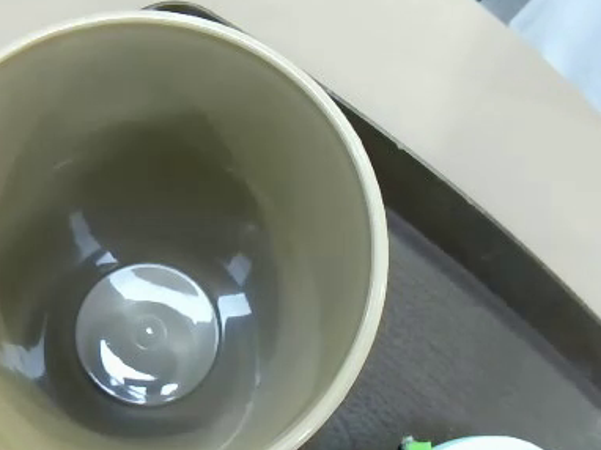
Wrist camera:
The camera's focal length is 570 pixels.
[request] Tell me the distance from the camera to the spot at pixel x=466, y=285. I need it in mm. A rough figure will do. Don't use digits.
[reply] two hundred eighty-three millimetres
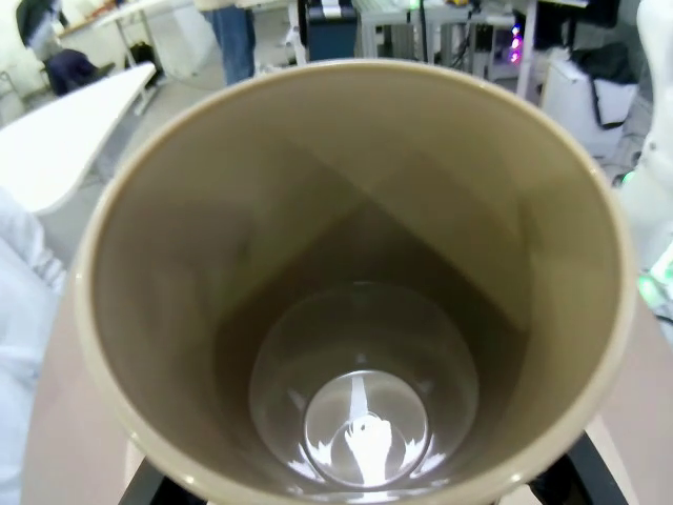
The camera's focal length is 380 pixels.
[request] Tell me the distance from the camera to the spot at pixel x=613, y=128. I need it in mm. A rough figure will do. Don't use digits.
[reply] one thousand six hundred nineteen millimetres
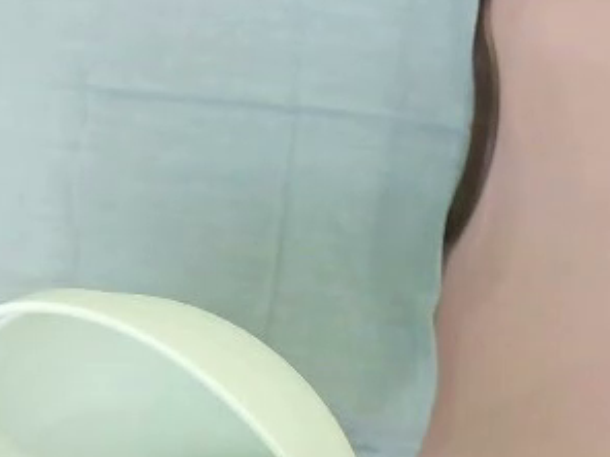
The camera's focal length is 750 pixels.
[request] Tell me the distance from the camera to the spot at pixel x=295, y=449. I need it in mm. A rough figure will do. Don't use digits.
[reply] one hundred sixteen millimetres
